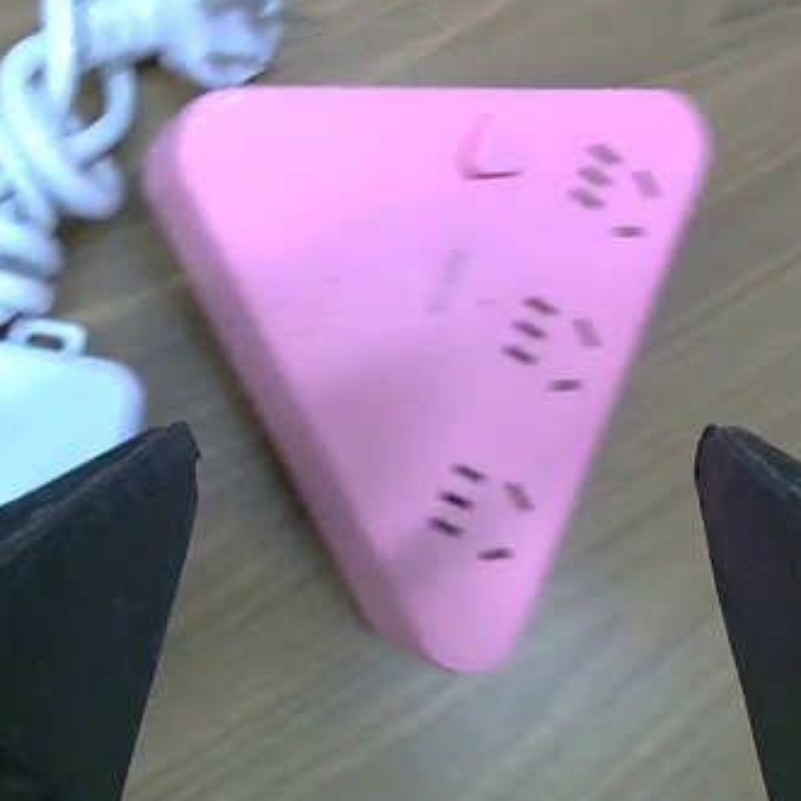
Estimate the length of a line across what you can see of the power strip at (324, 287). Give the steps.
Physical size ~ 10.8 cm
Edge pixels: (161, 223), (614, 401)
Size in pixels = sqrt((614 - 161)**2 + (401 - 223)**2) = 487 px
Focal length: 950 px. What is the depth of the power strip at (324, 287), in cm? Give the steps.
Depth = focal length * physical size / size in pixels = 950 * 10.8 / 487 = 21.1 cm
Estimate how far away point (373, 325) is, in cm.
19.6
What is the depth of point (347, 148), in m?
0.194
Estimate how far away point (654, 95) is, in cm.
23.5
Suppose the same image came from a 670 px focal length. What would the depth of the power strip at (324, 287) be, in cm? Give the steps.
Depth = focal length * physical size / size in pixels = 670 * 10.8 / 487 = 14.9 cm
